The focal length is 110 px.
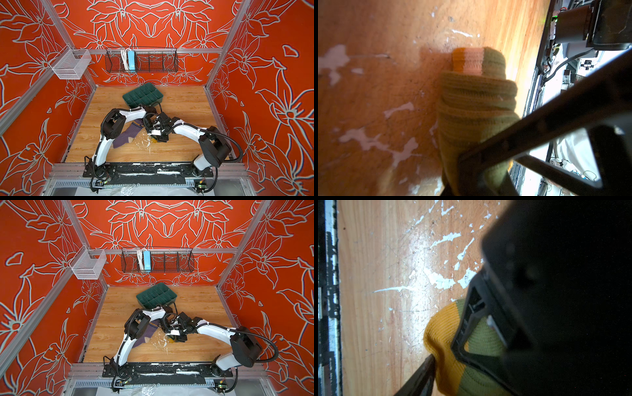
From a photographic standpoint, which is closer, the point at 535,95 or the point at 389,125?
the point at 389,125

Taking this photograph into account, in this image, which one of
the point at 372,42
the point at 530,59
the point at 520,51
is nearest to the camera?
the point at 372,42

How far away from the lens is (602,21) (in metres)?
0.190

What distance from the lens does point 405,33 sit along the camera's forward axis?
0.199 ft

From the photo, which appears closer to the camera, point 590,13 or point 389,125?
point 389,125

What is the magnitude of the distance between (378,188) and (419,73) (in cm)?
6.6

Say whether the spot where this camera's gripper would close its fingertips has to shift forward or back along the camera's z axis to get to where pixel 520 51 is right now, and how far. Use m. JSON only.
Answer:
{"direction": "forward", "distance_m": 0.072}

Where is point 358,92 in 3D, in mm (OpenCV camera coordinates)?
(-55, -1, 51)

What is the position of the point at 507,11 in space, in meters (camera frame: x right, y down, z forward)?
(0.035, -0.089, 0.126)

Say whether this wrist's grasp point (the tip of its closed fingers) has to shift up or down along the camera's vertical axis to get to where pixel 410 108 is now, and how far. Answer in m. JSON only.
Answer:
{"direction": "up", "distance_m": 0.043}

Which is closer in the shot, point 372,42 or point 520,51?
point 372,42

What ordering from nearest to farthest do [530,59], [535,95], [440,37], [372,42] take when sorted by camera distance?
[372,42], [440,37], [530,59], [535,95]

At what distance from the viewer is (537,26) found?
0.199 metres

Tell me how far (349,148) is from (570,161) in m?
1.132

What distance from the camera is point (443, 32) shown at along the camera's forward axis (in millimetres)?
75

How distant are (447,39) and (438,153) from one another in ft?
0.271

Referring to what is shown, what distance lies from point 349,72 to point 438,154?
0.236 ft

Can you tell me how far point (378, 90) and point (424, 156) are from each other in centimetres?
5.1

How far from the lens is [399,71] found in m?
0.061

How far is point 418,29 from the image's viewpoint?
0.065 m

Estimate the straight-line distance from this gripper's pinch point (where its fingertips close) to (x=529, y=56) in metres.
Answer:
0.178

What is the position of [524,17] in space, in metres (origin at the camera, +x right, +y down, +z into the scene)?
(0.067, -0.103, 0.158)

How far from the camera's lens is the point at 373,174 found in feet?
0.197

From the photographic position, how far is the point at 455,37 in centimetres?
8.3

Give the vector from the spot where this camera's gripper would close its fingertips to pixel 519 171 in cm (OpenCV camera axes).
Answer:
(10.0, 11.9, 16.6)

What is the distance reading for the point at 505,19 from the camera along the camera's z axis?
126 millimetres
